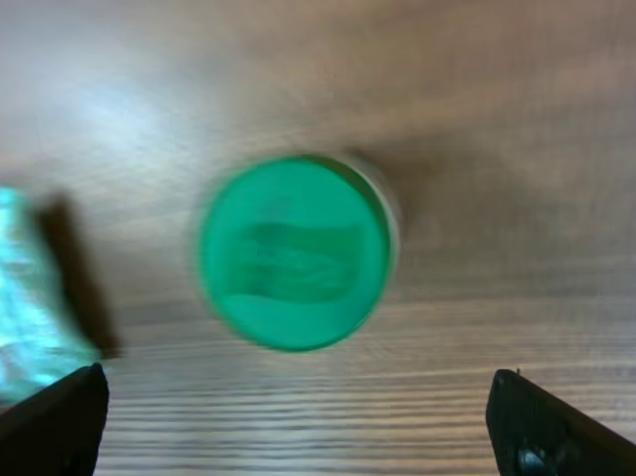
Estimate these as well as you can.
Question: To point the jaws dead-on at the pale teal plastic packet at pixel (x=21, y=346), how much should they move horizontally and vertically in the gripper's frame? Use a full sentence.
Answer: The in-plane displacement from the gripper axis to the pale teal plastic packet at pixel (x=21, y=346) amounts to 16.1 cm left and 10.1 cm down.

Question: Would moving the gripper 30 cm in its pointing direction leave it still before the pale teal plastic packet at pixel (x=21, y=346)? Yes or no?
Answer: no

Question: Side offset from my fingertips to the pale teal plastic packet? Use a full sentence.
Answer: Measured sideways from the fingers, the position of the pale teal plastic packet is 16.1 cm left.

